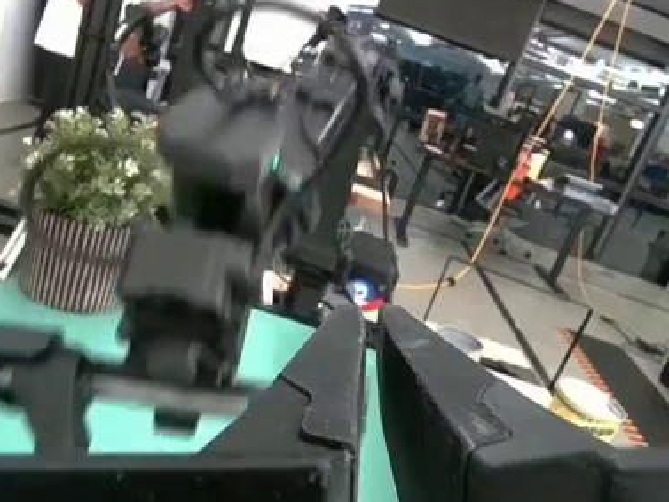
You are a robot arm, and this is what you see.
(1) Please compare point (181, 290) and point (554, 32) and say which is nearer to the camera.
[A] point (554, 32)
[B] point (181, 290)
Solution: B
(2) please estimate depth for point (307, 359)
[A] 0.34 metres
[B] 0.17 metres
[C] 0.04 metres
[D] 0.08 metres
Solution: D
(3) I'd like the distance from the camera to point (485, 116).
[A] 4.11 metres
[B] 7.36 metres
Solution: A
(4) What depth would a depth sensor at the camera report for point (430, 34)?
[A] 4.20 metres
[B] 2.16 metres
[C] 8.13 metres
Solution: A
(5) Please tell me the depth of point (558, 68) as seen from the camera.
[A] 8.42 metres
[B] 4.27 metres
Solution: B
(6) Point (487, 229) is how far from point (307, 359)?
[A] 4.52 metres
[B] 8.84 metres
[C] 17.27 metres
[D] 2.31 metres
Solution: A
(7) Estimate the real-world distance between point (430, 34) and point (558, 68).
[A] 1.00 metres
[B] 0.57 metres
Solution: A
